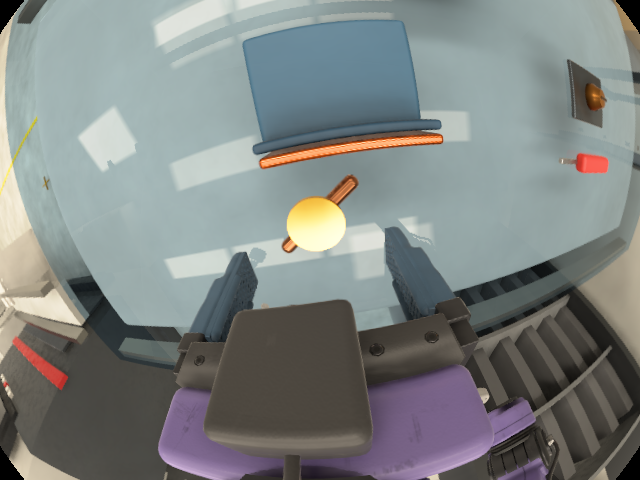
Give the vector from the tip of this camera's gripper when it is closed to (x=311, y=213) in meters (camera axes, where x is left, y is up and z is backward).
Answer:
(0.005, 0.035, -0.039)

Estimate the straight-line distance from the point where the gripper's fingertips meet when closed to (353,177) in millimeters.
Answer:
79

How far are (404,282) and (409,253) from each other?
0.016 meters

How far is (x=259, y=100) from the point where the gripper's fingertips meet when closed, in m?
0.133

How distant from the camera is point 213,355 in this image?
0.223 feet

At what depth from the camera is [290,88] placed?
0.154 meters

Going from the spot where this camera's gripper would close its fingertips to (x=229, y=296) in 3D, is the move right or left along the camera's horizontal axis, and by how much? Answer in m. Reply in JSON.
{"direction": "left", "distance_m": 0.046}

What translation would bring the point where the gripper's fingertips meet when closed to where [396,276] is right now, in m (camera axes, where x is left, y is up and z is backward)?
(-0.049, -0.011, 0.024)

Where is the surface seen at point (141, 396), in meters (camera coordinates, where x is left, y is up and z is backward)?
(1.314, -1.152, -1.038)

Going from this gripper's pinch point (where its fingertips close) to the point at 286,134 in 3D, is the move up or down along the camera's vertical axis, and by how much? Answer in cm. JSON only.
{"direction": "up", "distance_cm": 9.8}

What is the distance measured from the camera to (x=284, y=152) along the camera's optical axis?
0.472 feet

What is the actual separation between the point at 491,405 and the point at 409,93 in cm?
100.2

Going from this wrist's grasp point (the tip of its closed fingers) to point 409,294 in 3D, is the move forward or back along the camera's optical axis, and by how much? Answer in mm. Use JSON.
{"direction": "back", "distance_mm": 48}

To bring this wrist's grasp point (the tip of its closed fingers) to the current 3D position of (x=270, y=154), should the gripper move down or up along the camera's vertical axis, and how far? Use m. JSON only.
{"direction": "up", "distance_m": 0.072}

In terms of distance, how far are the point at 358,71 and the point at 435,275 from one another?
16.2cm

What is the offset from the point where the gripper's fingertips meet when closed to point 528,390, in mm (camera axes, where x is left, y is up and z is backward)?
(-795, -561, -315)

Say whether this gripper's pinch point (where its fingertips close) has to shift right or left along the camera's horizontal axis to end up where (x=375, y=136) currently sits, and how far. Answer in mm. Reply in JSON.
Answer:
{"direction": "right", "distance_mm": 41}

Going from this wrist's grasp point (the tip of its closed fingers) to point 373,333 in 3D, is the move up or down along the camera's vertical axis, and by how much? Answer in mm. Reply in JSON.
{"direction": "down", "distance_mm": 18}

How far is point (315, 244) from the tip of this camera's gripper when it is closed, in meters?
0.054

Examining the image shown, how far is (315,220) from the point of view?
0.657 feet
